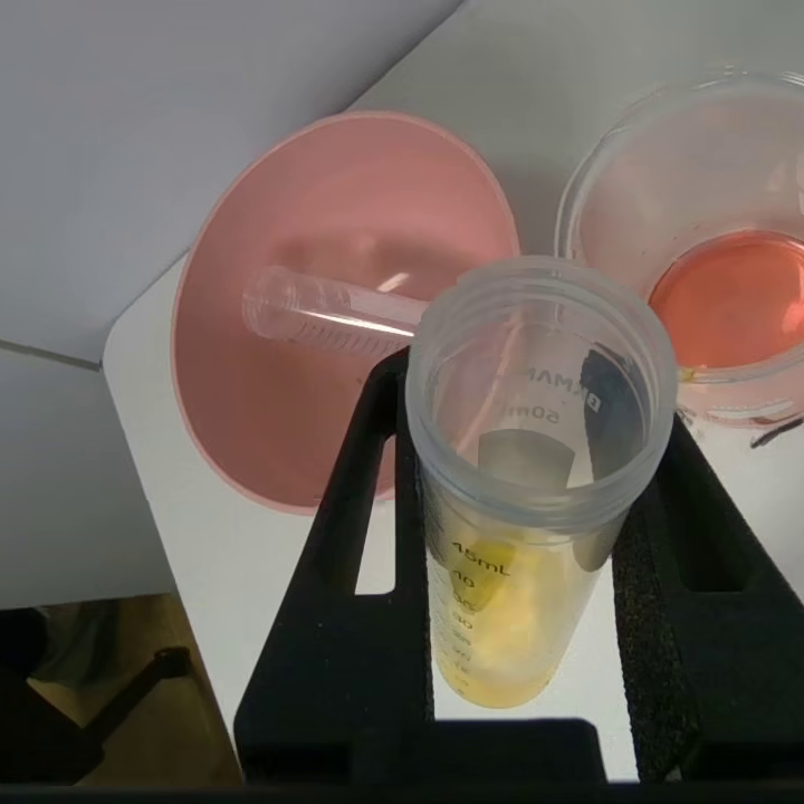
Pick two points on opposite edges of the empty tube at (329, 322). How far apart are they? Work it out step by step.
Physical size ≈ 3.0 cm
Opposite edges: (323, 349), (339, 281)
Size in the image = √((339 - 323)² + (349 - 281)²) = 70 px
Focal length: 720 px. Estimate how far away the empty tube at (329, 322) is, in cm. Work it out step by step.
Distance = focal length × physical size / size in the image = 720 × 3.0 / 70 = 30.9 cm
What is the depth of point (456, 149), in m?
0.248
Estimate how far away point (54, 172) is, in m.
0.318
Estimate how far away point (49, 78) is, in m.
0.284
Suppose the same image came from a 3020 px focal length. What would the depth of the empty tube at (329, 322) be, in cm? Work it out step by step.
Distance = focal length × physical size / size in the image = 3020 × 3.0 / 70 = 129.4 cm
